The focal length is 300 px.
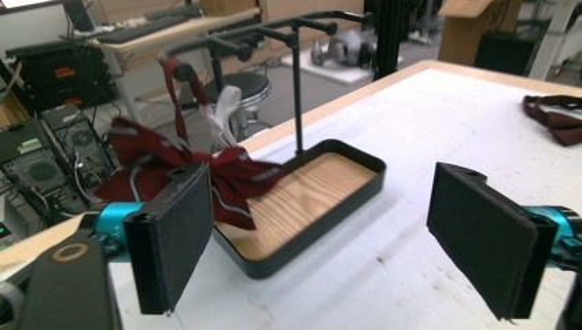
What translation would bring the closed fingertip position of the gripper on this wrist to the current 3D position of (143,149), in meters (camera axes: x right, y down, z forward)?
(-0.119, -0.019, 0.105)

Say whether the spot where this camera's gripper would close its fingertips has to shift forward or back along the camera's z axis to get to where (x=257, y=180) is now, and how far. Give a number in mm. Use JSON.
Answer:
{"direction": "forward", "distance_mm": 126}

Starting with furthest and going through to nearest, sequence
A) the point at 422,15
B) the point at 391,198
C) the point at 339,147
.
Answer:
the point at 422,15 > the point at 339,147 > the point at 391,198

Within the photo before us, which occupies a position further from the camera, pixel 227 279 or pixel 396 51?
pixel 396 51

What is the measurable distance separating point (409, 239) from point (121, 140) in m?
0.269

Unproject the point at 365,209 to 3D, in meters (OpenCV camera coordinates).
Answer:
(0.083, 0.050, 0.334)

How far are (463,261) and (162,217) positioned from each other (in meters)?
0.082

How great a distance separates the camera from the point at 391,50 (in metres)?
1.475

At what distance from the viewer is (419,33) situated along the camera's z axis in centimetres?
322.2

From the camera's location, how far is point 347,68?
8.189 ft

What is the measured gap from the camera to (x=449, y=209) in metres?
0.091

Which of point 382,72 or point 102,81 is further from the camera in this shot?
point 102,81

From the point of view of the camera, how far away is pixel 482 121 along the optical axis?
0.464 metres

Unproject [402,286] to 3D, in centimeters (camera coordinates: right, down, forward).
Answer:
(9.7, 10.5, 25.7)

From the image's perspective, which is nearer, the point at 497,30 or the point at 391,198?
the point at 391,198

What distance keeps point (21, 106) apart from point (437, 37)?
374.3 cm

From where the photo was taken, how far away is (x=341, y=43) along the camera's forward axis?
7.708 ft

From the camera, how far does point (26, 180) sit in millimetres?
1141

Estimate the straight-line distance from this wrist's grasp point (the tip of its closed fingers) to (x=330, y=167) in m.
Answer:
0.278

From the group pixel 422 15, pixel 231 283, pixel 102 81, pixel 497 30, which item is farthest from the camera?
pixel 422 15

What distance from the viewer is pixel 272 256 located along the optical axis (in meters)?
0.261

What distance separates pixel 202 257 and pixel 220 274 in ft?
0.099

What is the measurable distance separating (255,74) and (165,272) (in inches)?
54.88

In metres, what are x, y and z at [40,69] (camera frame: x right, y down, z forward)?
(-1.753, -0.668, 2.064)

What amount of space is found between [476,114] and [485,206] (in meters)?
0.490

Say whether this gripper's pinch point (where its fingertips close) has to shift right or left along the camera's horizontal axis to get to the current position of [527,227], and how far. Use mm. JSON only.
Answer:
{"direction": "right", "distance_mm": 40}

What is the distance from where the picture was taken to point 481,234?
7.6 cm
